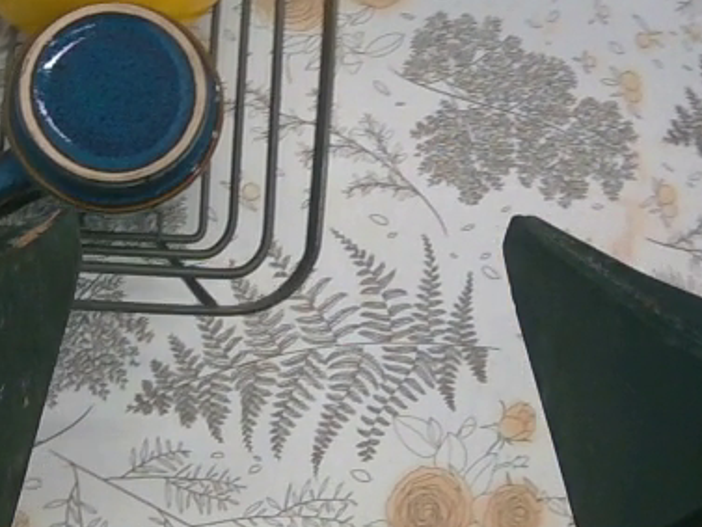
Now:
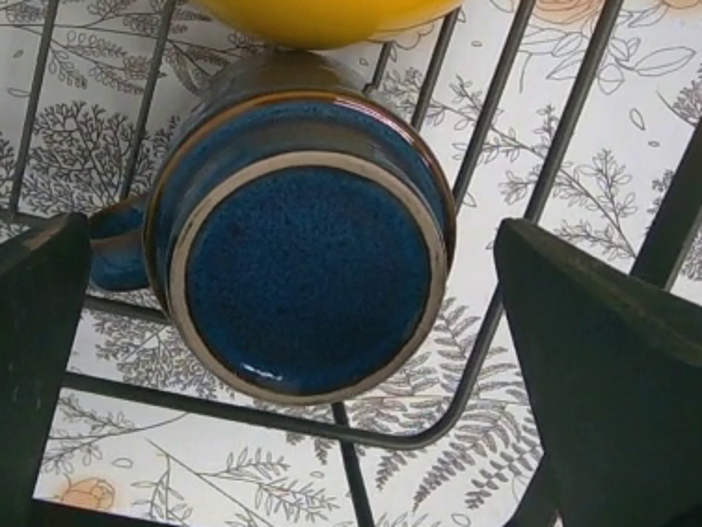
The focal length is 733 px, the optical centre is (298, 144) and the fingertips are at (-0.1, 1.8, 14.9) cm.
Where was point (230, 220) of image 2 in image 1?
[54, 59]
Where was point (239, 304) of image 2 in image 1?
[72, 117]
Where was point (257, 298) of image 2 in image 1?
[84, 111]
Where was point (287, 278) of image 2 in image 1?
[101, 94]
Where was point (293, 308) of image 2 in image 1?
[109, 114]
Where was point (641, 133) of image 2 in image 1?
[387, 97]
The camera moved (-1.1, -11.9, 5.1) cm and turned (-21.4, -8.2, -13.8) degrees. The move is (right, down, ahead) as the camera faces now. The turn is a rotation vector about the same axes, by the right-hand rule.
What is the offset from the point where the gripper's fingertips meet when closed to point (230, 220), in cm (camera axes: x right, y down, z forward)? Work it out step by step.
Same point in image 1: (54, 59)
Lens distortion: small
With the camera's turn undone = (54, 59) rotated by (21.4, 8.2, 13.8) degrees = (206, -287)
Parallax in y = -287 - 220 = -507 px
Pixels from centre = -287 - 144 = -431 px
Depth = (focal length × move down - pixels from centre × move ahead) / parallax = (733 × (-11.9) - (-431) × 5.1) / (-507) = (-8722.7 - (-2198.1)) / (-507) = -6524.6 / (-507) = 12.9 cm
Right of the camera = (x - centre x) × depth / focal length = (230 - 298) × 12.9 / 733 = -1.2 cm
Down from the camera = (y - centre y) × depth / focal length = (220 - 144) × 12.9 / 733 = 1.3 cm
From the fingertips = (right, down, depth) - fingertips = (-1.2, 1.3, 12.9) - (-0.1, 1.8, 14.9) = (-1.1, -0.5, -2.0) cm
If I closed now, would that point be between the fingertips? no
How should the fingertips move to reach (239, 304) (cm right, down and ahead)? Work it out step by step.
Same point in image 1: (72, 117)
Lens distortion: small
With the camera's turn undone = (72, 117) rotated by (21.4, 8.2, 13.8) degrees = (214, -213)
Parallax in y = -213 - 304 = -517 px
Pixels from centre = -213 - 144 = -357 px
Depth = (focal length × move down - pixels from centre × move ahead) / parallax = (733 × (-11.9) - (-357) × 5.1) / (-517) = (-8722.7 - (-1820.7)) / (-517) = -6902 / (-517) = 13.4 cm
Right of the camera = (x - centre x) × depth / focal length = (239 - 298) × 13.4 / 733 = -1.1 cm
Down from the camera = (y - centre y) × depth / focal length = (304 - 144) × 13.4 / 733 = 2.9 cm
From the fingertips = (right, down, depth) - fingertips = (-1.1, 2.9, 13.4) - (-0.1, 1.8, 14.9) = (-1.0, 1.1, -1.5) cm
If I closed now, would that point be between the fingertips? yes
